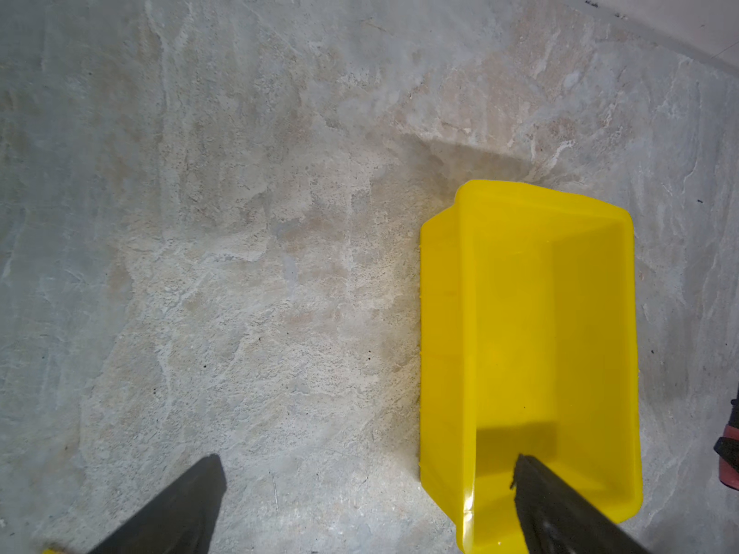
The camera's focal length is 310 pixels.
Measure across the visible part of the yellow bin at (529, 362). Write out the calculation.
Actual size ≈ 18.5 cm
Opposite edges: (421, 369), (637, 361)
Apparent size = sqrt((637 - 421)^2 + (369 - 361)^2) = 216 px
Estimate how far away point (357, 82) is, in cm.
27.4
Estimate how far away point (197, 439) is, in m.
0.218
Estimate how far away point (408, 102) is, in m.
0.291
